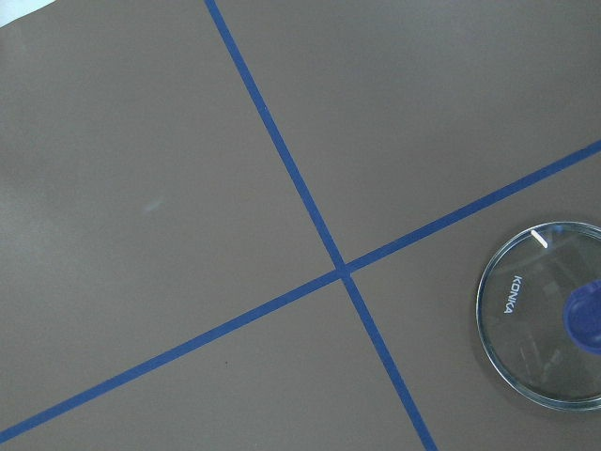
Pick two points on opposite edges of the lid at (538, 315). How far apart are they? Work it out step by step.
Physical size ≈ 16.5 cm
Opposite edges: (538, 225), (538, 403)
Apparent size = 403 - 225 = 178 px
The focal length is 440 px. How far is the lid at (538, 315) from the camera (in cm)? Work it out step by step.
Depth = focal length * physical size / apparent size = 440 * 16.5 / 178 = 40.8 cm
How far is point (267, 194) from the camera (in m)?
0.434
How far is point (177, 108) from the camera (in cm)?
44.9
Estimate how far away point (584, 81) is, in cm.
43.5
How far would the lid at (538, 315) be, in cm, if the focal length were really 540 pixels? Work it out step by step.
Depth = focal length * physical size / apparent size = 540 * 16.5 / 178 = 50.1 cm
